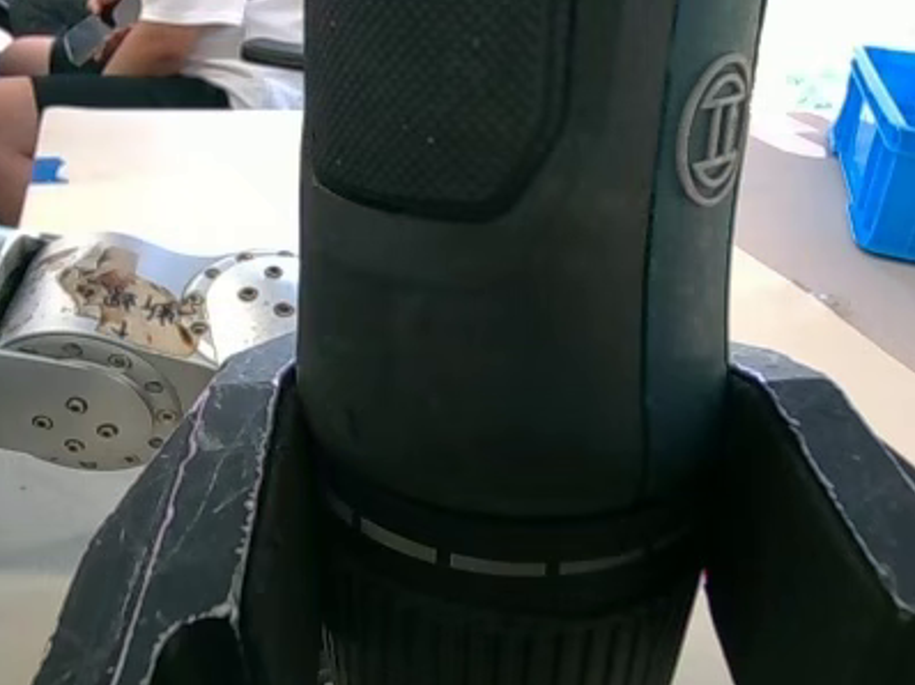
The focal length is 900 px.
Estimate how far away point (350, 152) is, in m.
0.067
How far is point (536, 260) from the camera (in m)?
0.063
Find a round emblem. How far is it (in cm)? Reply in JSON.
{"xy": [716, 118], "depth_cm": 6.4}
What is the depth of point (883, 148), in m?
0.542
